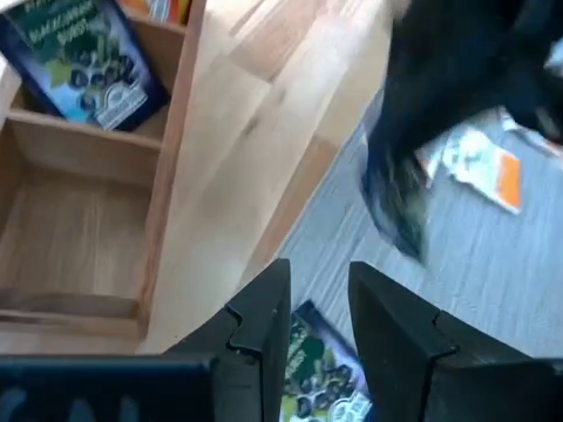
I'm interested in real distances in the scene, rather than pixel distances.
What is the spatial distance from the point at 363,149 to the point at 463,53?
5.16 inches

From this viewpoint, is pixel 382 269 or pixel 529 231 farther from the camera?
pixel 529 231

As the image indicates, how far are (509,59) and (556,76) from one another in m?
0.045

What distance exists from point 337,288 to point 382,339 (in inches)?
6.22

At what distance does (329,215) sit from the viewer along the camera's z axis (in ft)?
0.834

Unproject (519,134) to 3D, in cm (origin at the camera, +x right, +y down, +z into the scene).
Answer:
(23.1, -7.5, 36.1)

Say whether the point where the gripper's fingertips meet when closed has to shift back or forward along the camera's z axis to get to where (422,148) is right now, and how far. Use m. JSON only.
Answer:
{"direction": "forward", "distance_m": 0.083}

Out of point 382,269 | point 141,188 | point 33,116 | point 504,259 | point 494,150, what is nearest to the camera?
point 33,116

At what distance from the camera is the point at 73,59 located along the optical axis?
18.6cm

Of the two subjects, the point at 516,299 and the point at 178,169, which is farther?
the point at 516,299

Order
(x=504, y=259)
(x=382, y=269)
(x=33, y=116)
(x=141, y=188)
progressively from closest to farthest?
(x=33, y=116) → (x=141, y=188) → (x=382, y=269) → (x=504, y=259)

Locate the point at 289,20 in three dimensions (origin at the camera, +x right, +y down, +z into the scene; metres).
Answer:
(0.007, -0.160, 0.320)

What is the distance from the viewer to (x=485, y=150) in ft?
1.087

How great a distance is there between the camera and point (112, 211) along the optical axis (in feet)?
0.671

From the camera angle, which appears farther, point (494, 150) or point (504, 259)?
point (494, 150)

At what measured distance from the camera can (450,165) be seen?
310 mm

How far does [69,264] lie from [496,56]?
0.722 ft

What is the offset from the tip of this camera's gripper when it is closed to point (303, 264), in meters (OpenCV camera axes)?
(0.000, 0.013, 0.125)

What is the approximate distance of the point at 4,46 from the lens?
0.163 meters

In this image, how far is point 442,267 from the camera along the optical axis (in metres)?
0.267

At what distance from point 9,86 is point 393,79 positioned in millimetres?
176

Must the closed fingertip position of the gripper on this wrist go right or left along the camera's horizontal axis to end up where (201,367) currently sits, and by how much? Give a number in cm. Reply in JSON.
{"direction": "left", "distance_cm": 2.1}

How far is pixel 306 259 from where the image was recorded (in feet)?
0.774

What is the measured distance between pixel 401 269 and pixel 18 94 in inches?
9.22

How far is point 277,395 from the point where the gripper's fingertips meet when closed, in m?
0.039

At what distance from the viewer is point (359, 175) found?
27.7cm

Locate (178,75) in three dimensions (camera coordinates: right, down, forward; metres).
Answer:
(-0.054, -0.072, 0.204)
